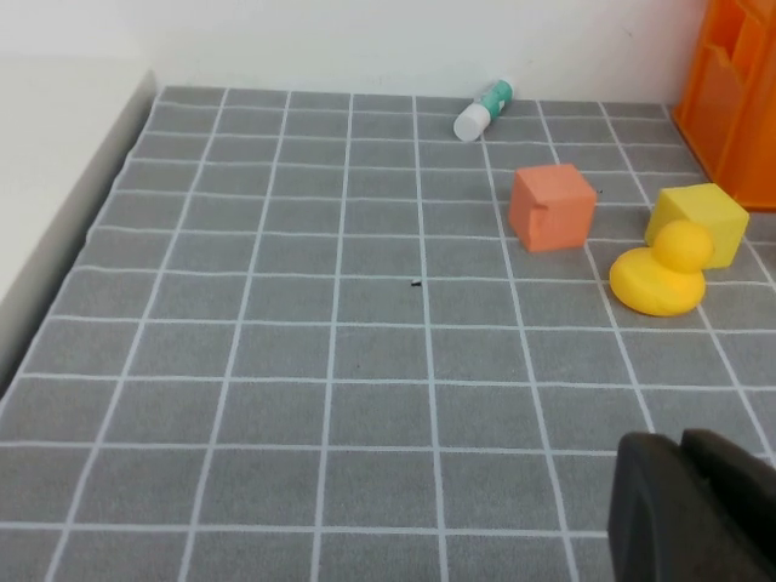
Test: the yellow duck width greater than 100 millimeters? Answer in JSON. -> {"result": false}
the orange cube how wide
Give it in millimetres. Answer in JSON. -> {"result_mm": 49}
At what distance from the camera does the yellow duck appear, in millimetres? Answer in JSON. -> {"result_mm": 384}
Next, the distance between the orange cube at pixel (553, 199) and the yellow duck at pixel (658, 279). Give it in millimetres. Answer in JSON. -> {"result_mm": 71}
